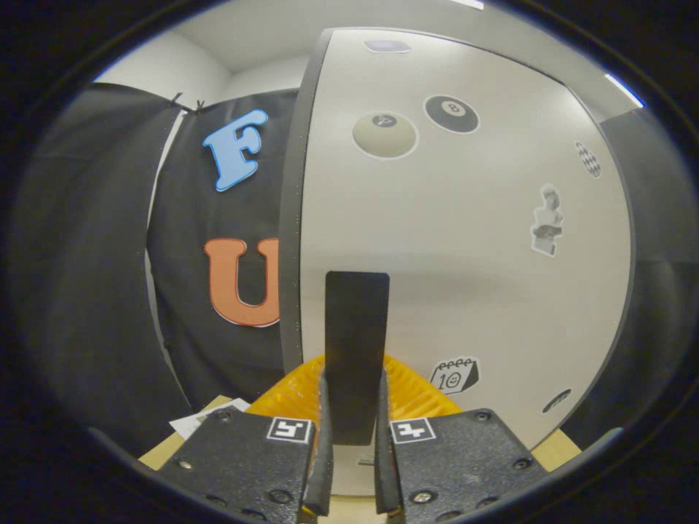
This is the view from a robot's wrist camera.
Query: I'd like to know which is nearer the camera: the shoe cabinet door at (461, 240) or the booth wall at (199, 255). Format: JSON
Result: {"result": "shoe cabinet door"}
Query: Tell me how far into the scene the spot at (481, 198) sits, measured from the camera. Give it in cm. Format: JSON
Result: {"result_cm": 14.7}
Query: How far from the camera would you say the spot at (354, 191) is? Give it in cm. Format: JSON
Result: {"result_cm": 15.2}
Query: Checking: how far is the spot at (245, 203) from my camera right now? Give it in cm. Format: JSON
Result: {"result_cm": 72.8}
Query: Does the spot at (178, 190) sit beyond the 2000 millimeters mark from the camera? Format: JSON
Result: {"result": false}
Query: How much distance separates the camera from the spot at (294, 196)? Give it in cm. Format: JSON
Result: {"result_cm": 15.4}
